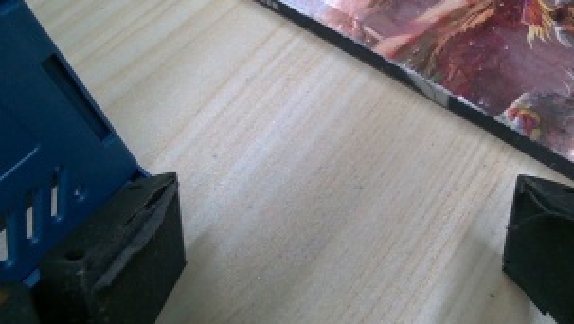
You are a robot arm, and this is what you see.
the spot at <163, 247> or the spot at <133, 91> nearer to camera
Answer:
the spot at <163, 247>
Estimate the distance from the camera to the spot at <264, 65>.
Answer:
roughly 5.3 in
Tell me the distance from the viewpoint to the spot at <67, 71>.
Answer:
roughly 3.1 in
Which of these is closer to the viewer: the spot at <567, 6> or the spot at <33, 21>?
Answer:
the spot at <33, 21>
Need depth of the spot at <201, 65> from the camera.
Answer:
roughly 5.3 in
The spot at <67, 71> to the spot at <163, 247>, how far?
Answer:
roughly 1.5 in
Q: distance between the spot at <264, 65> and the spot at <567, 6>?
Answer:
roughly 4.0 in
